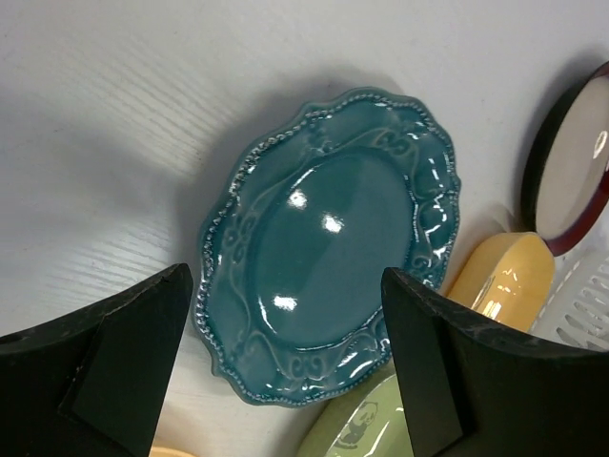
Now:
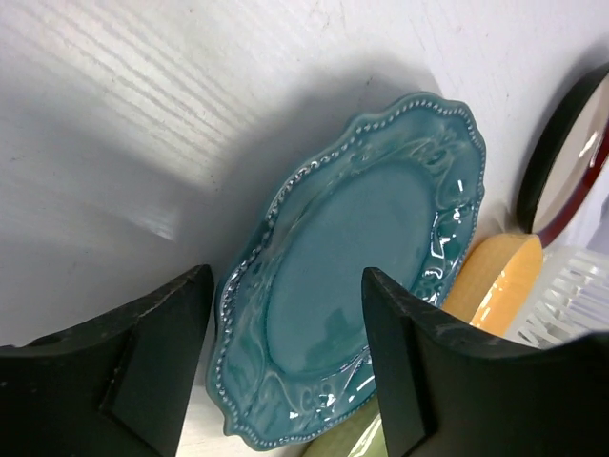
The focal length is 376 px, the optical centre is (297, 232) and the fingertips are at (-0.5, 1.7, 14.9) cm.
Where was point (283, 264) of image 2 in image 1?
[261, 229]
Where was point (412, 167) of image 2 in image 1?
[380, 156]
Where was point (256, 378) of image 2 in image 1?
[242, 329]
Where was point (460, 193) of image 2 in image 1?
[436, 183]
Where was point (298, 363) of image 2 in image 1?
[286, 331]
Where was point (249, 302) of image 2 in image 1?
[226, 252]
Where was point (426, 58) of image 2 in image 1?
[385, 66]
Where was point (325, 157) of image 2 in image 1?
[280, 135]
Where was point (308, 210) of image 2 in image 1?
[277, 183]
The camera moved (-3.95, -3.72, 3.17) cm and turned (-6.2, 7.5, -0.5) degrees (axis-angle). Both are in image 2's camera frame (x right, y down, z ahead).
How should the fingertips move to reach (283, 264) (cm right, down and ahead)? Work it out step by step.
In image 1: (261, 229)
Lens distortion: small
Corrected for the turn = (261, 229) rotated by (6.2, -7.5, 0.5) degrees = (210, 187)
Parallax in y = 187 − 264 = -77 px
Pixels from centre = 187 − 232 = -45 px
Depth = (focal length × move down − pixels from centre × move ahead) / parallax = (376 × (-3.72) − (-45) × 3.17) / (-77) = (-1398.72 − (-142.65)) / (-77) = -1256.07 / (-77) = 16.3 cm
Right of the camera = (x − centre x) × depth / focal length = (283 − 297) × 16.3 / 376 = -0.6 cm
Down from the camera = (y − centre y) × depth / focal length = (264 − 232) × 16.3 / 376 = 1.4 cm
Offset = (right, down, depth) − fingertips = (-0.6, 1.4, 16.3) − (-0.5, 1.7, 14.9) = (-0.1, -0.3, 1.4) cm
Between the fingers? maybe
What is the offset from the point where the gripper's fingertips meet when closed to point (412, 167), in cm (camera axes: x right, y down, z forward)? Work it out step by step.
In image 1: (380, 156)
Lens distortion: small
Corrected for the turn = (380, 156) rotated by (6.2, -7.5, 0.5) degrees = (332, 115)
Parallax in x = 332 − 412 = -80 px
Pixels from centre = 332 − 297 = 35 px
Depth = (focal length × move right − pixels from centre × move ahead) / parallax = (376 × (-3.95) − 35 × 3.17) / (-80) = (-1485.2 − 110.95) / (-80) = -1596.15 / (-80) = 20.0 cm
Right of the camera = (x − centre x) × depth / focal length = (412 − 297) × 20.0 / 376 = 6.1 cm
Down from the camera = (y − centre y) × depth / focal length = (167 − 232) × 20.0 / 376 = -3.5 cm
Offset = (right, down, depth) − fingertips = (6.1, -3.5, 20.0) − (-0.5, 1.7, 14.9) = (6.6, -5.2, 5.1) cm
Between the fingers? no
